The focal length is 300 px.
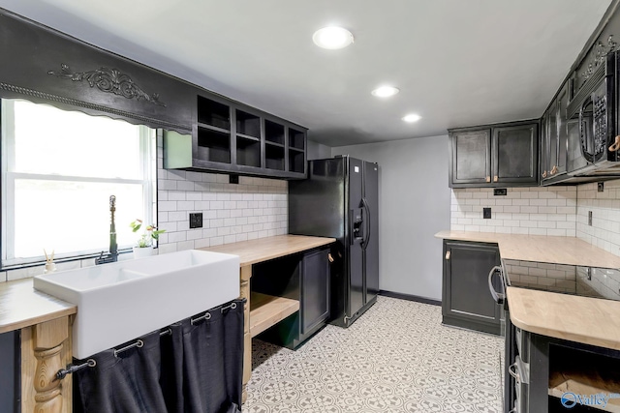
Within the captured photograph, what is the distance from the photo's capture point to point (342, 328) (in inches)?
122

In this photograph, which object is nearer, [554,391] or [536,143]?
[554,391]

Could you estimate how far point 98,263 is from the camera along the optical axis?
1.72 metres

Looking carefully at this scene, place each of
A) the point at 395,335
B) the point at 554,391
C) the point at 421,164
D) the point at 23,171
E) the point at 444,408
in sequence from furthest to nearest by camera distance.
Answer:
the point at 421,164, the point at 395,335, the point at 444,408, the point at 23,171, the point at 554,391

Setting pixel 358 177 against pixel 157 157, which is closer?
pixel 157 157

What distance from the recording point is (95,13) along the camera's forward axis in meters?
1.27

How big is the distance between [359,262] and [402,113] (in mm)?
1636

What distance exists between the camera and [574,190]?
3.04 meters

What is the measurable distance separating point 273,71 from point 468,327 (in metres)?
3.05

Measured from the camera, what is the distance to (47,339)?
3.63 feet

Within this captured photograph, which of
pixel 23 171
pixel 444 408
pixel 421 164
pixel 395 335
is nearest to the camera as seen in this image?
pixel 23 171

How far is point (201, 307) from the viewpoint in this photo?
1.66m

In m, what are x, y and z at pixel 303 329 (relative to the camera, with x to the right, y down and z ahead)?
(-0.06, 1.10, 2.67)

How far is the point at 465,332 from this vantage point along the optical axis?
9.88 ft

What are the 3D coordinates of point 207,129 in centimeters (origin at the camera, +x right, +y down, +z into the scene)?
(-74, -56, 214)

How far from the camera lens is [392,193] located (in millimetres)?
4113

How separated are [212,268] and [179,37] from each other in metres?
1.22

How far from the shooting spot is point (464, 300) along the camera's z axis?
3.05 meters

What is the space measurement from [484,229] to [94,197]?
374cm

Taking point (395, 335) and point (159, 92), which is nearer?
point (159, 92)

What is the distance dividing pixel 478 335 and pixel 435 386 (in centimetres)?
112

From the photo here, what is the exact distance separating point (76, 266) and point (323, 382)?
70.8 inches

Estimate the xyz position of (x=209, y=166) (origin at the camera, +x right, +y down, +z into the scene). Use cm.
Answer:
(-73, -29, 216)
